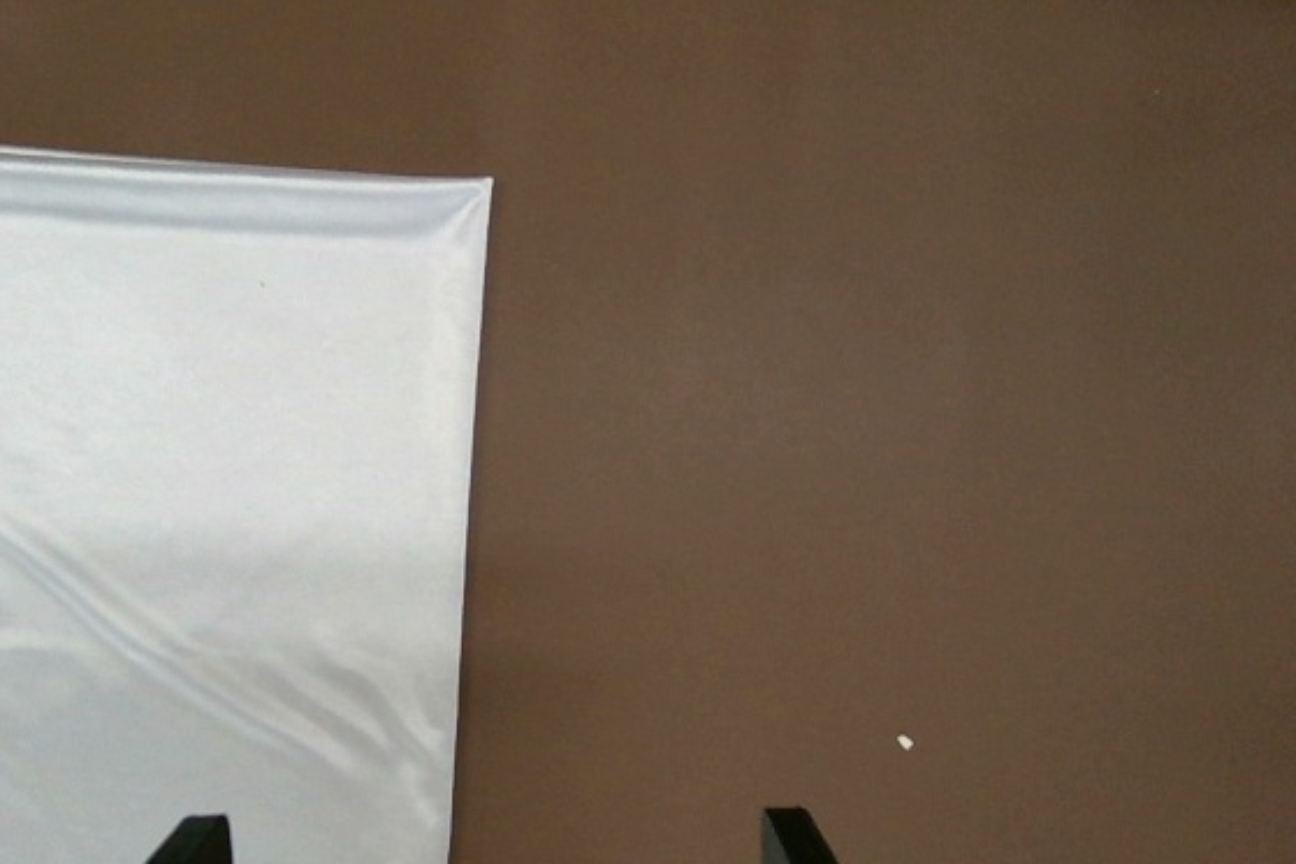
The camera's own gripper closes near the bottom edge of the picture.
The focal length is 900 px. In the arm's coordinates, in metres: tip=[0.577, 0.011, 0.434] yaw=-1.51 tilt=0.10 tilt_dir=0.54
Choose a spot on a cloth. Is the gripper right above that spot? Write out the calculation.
Cloth: at (137, 517)
Spot straight below the gripper: (565, 580)
Error right in the picture ≈ -0.250 m
Error up in the picture ≈ 0.040 m
Picture right, in the arm's axes = (cos(yaw), sin(yaw)) = (cos(-1.51), sin(-1.51)) = (0.061, -0.998)
Picture up, in the arm's axes = (-sin(yaw), cos(yaw)) = (0.998, 0.061)
Move = error right * picture right + error up * picture up = -0.250 * (0.061, -0.998) + 0.040 * (0.998, 0.061) = (0.025, 0.252) m
Target = tip + move = (0.577, 0.011) + (0.025, 0.252) = (0.602, 0.263) m
Length of the move = sqrt(0.025^2 + 0.252^2) = 0.253 m
Lined up (within 0.02 m)? 0.253 >= 0.02, so no
